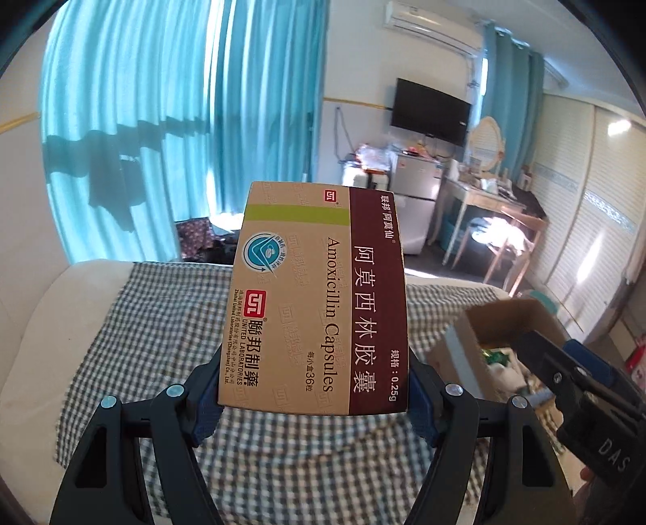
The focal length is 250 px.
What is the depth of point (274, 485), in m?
0.271
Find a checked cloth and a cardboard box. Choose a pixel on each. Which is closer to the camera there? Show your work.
Checked cloth: pixel (281, 469), depth ≈ 29.2 cm
Cardboard box: pixel (317, 334), depth ≈ 9.2 cm
Comparison: 9.2 < 29.2
Closer: cardboard box
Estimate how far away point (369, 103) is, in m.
1.585
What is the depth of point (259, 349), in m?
0.088
